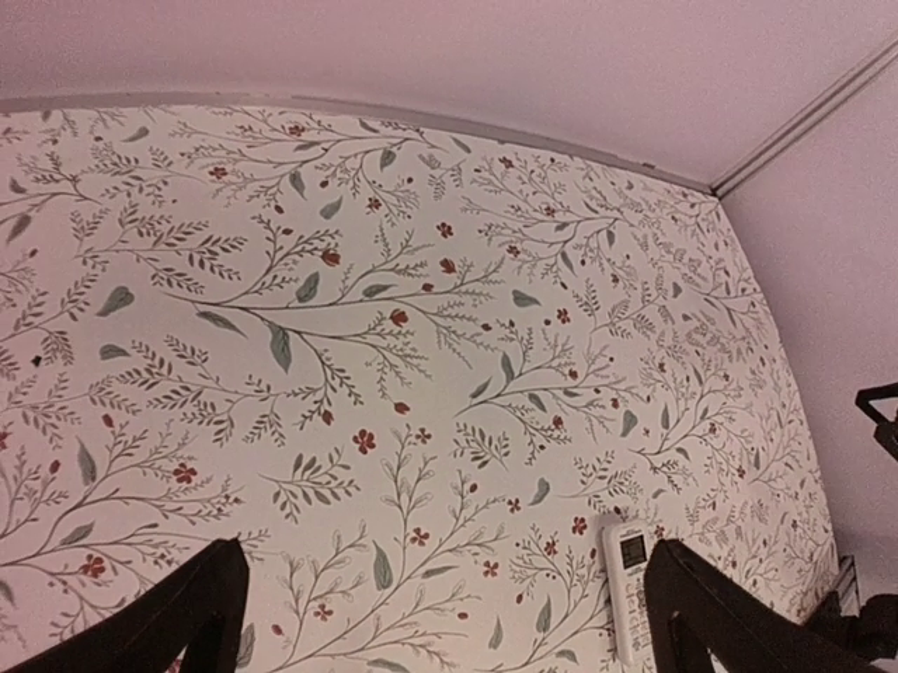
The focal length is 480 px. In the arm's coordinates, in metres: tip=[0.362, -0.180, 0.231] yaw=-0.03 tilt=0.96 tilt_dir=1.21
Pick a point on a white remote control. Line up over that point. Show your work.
White remote control: pixel (625, 540)
Going straight down, the gripper lands at: (297, 550)
Gap right in the image ≈ 0.264 m
Gap up in the image ≈ 0.006 m
Image right, in the arm's axes = (cos(yaw), sin(yaw)) = (cos(-0.03), sin(-0.03)) = (1.000, -0.030)
Image up, in the arm's axes = (-sin(yaw), cos(yaw)) = (0.030, 1.000)
Move = gap right × image right + gap up × image up = 0.264 × (1.000, -0.030) + 0.006 × (0.030, 1.000) = (0.264, -0.002) m
Target = tip + move = (0.362, -0.180) + (0.264, -0.002) = (0.626, -0.182) m
Length of the move = √(0.264² + (-0.002)²) = 0.264 m
Lined up before the move (within 0.02 m)? 0.264 ≥ 0.02, so no
